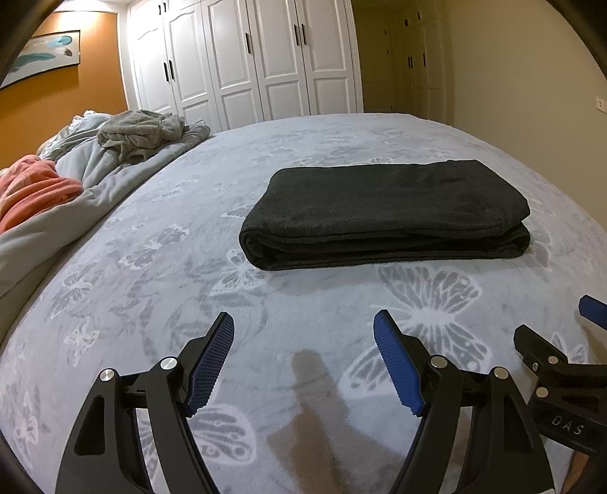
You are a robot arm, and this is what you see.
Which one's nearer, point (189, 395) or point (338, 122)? Point (189, 395) is nearer.
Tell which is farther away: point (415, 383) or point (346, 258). Point (346, 258) is further away.
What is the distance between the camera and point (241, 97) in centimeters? Around 165.5 cm.
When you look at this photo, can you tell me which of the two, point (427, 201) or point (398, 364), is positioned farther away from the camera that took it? Point (427, 201) is further.
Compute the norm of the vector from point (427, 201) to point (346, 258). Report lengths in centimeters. Around 11.5 cm.
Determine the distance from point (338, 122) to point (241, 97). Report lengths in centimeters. It comes to 128.3 cm.
